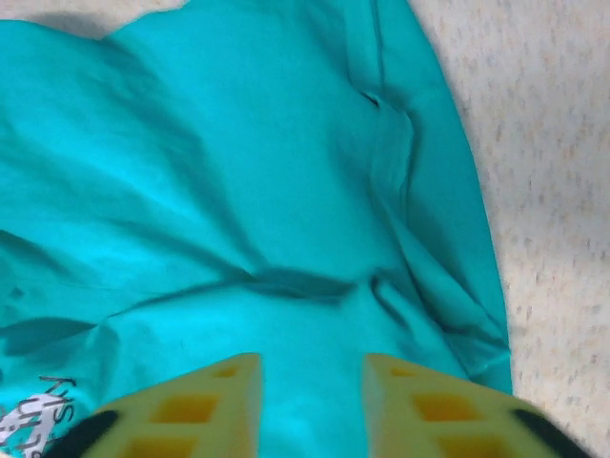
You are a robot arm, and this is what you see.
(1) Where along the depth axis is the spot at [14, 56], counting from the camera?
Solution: around 267 millimeters
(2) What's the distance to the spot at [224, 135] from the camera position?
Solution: around 242 millimeters
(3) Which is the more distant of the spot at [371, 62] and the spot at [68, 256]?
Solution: the spot at [68, 256]
